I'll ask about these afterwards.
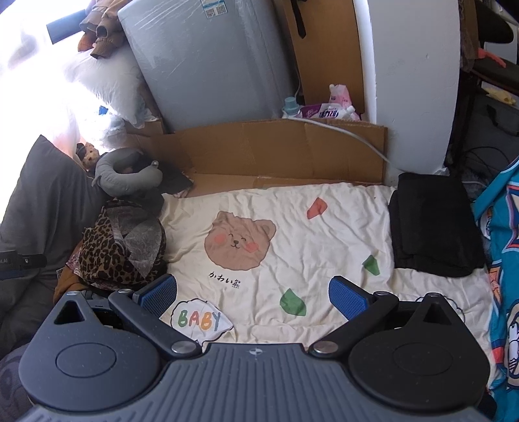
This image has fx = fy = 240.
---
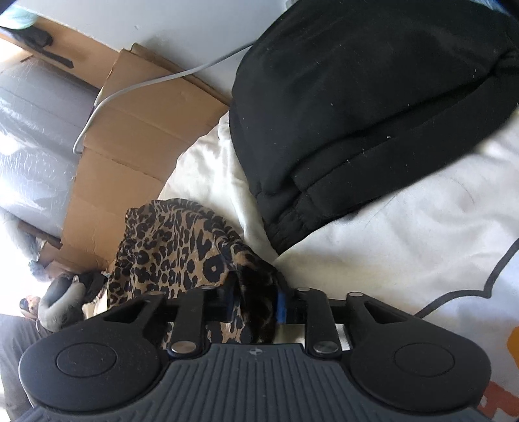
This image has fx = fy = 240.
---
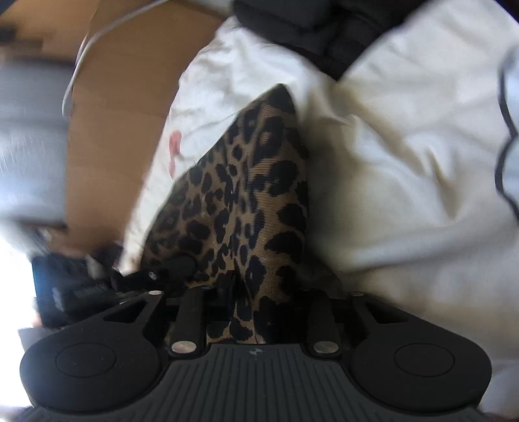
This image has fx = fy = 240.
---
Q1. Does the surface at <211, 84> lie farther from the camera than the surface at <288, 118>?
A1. Yes.

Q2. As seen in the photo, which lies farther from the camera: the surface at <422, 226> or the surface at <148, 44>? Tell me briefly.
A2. The surface at <148, 44> sits farther back.

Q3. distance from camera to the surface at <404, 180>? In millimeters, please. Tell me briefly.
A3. I'd say 95 mm.

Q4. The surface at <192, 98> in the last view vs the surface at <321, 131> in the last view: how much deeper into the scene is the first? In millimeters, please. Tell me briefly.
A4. 169 mm farther.

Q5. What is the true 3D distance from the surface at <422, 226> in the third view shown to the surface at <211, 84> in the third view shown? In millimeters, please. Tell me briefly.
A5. 273 mm or so.

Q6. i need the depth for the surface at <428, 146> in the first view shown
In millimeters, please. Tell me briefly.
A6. The camera is 540 mm from the surface at <428, 146> in the first view shown.

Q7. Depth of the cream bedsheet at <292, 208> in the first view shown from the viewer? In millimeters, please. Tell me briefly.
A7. The depth is 725 mm.

